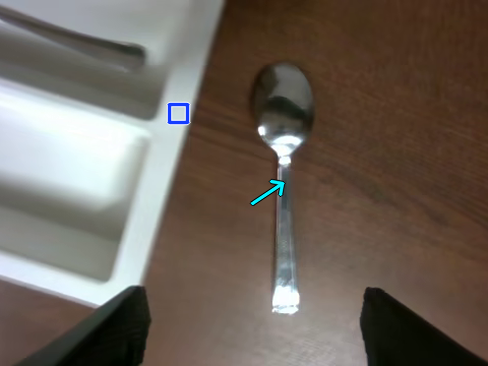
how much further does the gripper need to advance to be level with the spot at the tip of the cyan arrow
15.2 cm

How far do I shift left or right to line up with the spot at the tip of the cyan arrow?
2.2 cm to the right

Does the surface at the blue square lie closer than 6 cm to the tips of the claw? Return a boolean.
False

